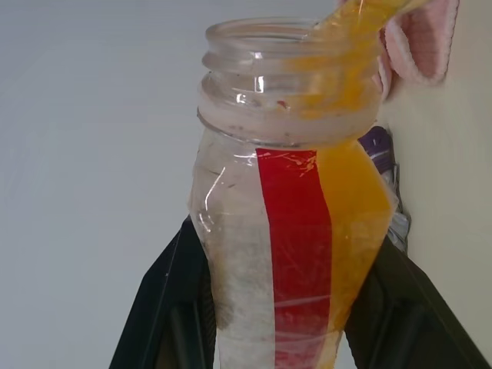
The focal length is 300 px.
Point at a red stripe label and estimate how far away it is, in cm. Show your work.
Position in the image: (310, 273)
Opposite edges: (272, 260), (330, 255)
Span in pixels = √((330 − 272)² + (260 − 255)²) = 58 px
Physical span ≈ 1.1 cm
Distance from the camera = focal length × physical span / span in pixels = 300 × 1.1 / 58 = 5.7 cm
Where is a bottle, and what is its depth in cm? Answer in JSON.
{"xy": [294, 245], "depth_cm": 5.8}
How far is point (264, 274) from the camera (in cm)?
6.3
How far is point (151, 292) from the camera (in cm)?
6.1
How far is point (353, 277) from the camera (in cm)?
6.2
